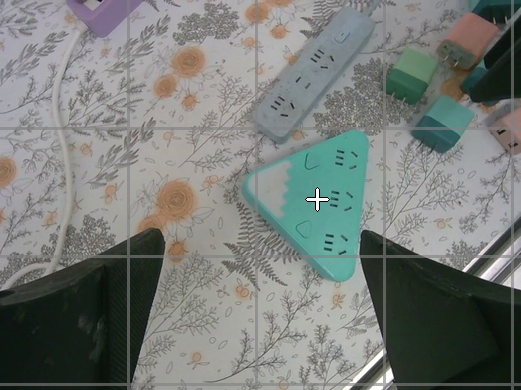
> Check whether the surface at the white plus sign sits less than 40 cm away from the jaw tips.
yes
